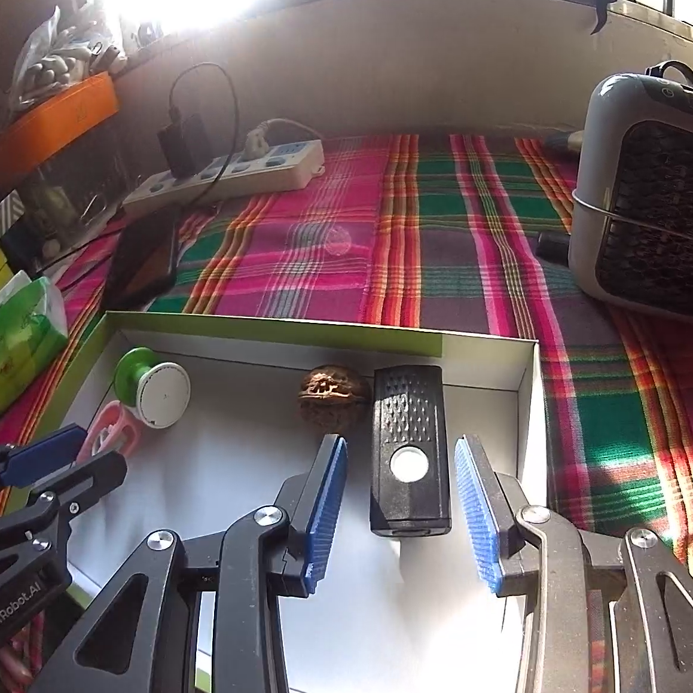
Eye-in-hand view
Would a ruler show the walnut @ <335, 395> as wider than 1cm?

yes

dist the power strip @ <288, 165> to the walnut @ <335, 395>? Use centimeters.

25.8cm

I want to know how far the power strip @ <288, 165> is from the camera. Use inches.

11.8in

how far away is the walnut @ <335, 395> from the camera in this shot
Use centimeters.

14.1cm

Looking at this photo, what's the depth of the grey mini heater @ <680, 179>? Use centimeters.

11.8cm

